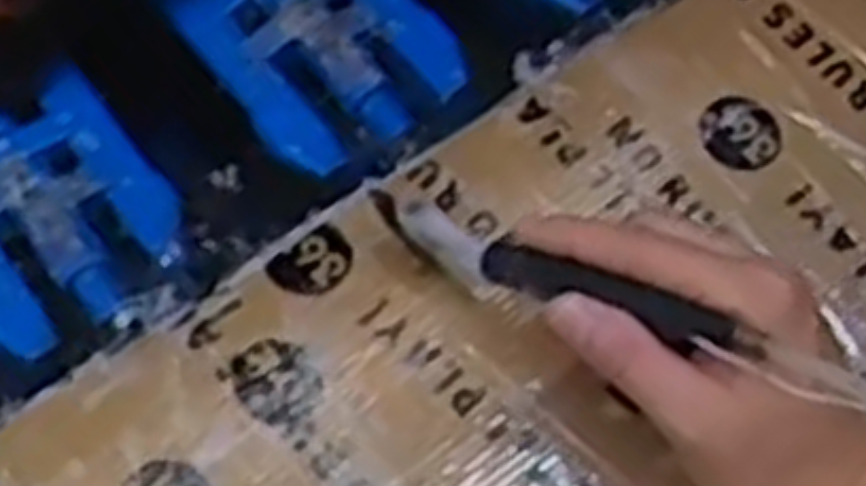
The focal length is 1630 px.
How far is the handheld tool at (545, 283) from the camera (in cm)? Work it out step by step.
Edge pixels: (380, 213), (763, 350)
True size across the view ≈ 14.4 cm
Apparent size = √((763 − 380)² + (350 − 213)²) = 407 px
Distance = focal length × true size ÷ apparent size = 1630 × 14.4 ÷ 407 = 57.7 cm
